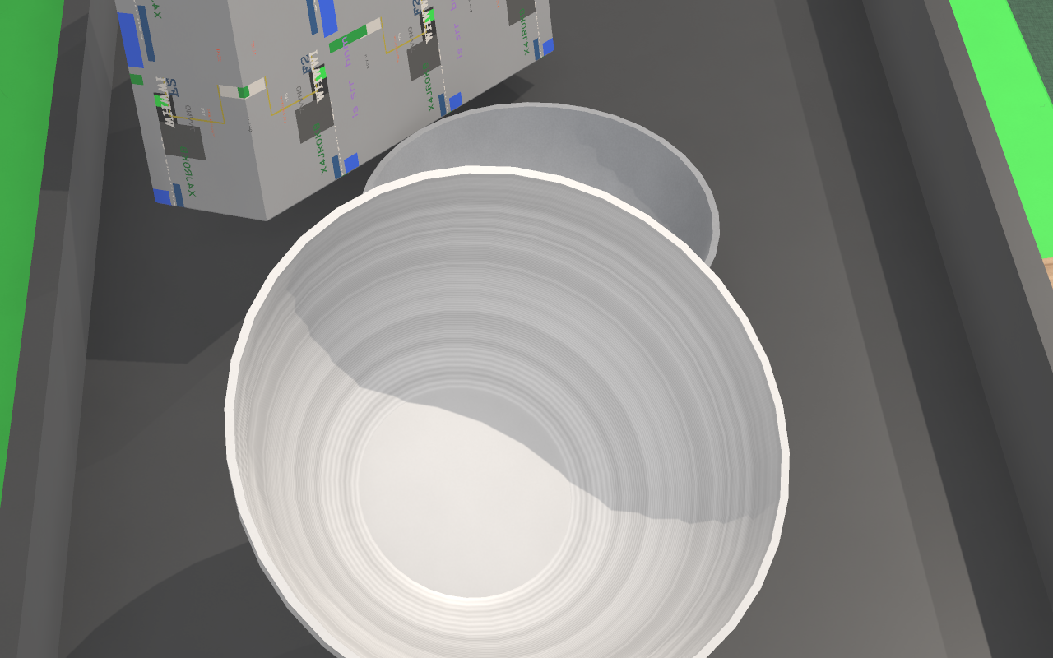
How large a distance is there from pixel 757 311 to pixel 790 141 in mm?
118

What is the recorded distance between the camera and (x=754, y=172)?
99.2 centimetres

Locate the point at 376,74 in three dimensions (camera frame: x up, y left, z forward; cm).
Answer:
(10.9, 6.4, 91.1)

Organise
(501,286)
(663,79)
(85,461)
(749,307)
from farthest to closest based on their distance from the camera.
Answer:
(663,79) → (749,307) → (85,461) → (501,286)

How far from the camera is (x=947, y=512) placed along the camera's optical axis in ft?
2.785

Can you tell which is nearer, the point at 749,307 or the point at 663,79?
the point at 749,307

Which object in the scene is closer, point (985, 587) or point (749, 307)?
point (985, 587)

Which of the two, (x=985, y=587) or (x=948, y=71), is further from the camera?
(x=948, y=71)

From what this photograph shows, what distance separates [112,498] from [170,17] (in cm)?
19.3

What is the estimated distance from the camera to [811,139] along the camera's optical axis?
3.312 ft

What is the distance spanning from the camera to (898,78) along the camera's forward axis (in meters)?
1.020

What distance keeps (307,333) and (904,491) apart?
0.257 metres

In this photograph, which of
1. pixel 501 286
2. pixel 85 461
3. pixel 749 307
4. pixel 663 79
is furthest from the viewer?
pixel 663 79

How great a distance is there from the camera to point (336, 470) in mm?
775

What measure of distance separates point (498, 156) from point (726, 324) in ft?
0.716

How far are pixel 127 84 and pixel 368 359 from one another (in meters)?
0.302

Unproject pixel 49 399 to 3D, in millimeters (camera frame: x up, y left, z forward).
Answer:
(-26, 178, 792)

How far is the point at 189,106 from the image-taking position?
863 mm

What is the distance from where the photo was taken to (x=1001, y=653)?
0.801 metres

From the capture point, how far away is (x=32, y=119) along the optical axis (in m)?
1.012

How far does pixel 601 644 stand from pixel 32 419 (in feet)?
0.729

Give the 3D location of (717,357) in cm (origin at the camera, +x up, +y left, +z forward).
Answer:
(-1.0, -7.0, 77.6)

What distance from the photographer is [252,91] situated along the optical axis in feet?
2.777
